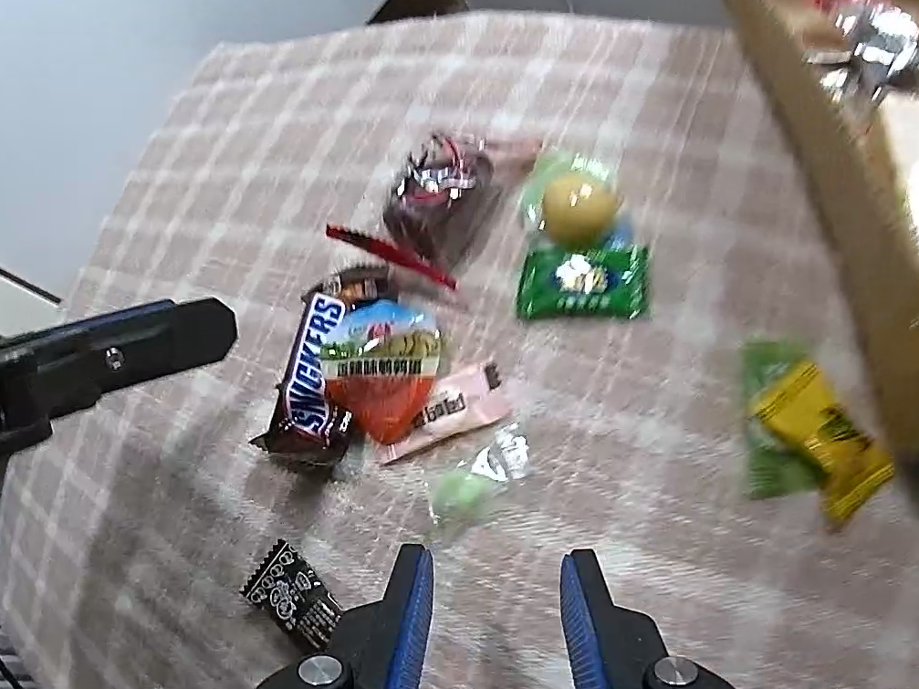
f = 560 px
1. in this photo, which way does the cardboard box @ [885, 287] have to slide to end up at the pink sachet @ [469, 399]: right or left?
left
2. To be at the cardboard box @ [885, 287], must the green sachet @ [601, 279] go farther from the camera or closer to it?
closer
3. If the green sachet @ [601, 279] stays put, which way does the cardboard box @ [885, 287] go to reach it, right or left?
left
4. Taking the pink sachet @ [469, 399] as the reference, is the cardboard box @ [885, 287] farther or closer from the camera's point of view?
closer
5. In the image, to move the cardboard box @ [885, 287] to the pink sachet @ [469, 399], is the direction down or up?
down
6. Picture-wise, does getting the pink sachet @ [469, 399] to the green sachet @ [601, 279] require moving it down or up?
up
